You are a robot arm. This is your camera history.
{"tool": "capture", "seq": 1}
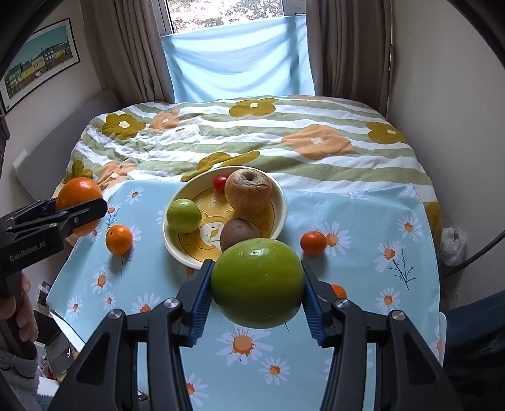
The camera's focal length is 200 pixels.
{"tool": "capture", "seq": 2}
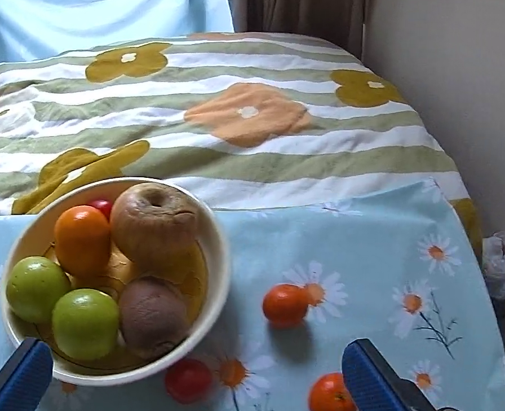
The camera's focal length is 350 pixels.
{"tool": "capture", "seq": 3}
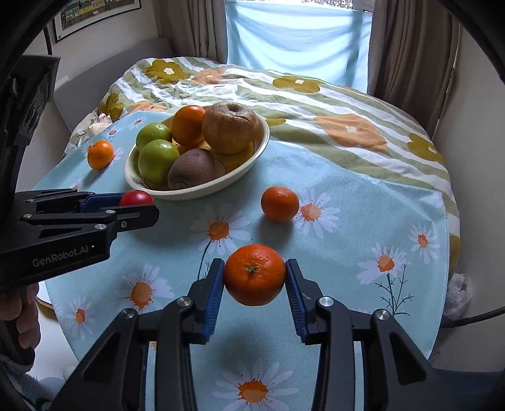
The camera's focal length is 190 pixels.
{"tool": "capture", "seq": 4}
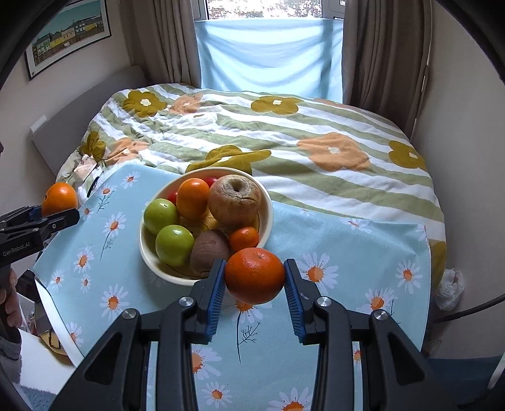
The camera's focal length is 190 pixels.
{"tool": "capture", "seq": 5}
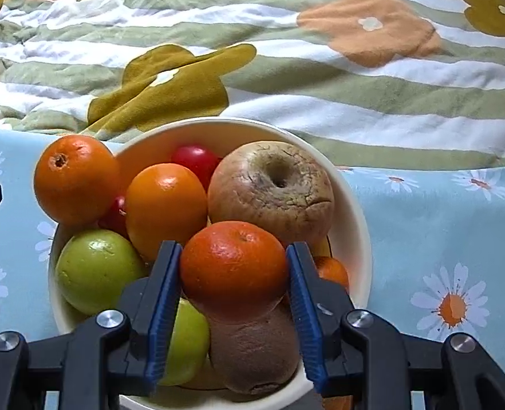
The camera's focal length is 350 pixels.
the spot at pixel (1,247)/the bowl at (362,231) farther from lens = the spot at pixel (1,247)
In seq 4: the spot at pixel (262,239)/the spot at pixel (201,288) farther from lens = the spot at pixel (262,239)
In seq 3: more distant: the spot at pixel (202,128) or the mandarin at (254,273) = the spot at pixel (202,128)
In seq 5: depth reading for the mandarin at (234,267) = 0.10 metres
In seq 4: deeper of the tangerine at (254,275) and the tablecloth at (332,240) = the tablecloth
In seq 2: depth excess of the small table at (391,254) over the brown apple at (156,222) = 0.08 metres
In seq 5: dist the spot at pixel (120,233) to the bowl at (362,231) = 0.15 metres
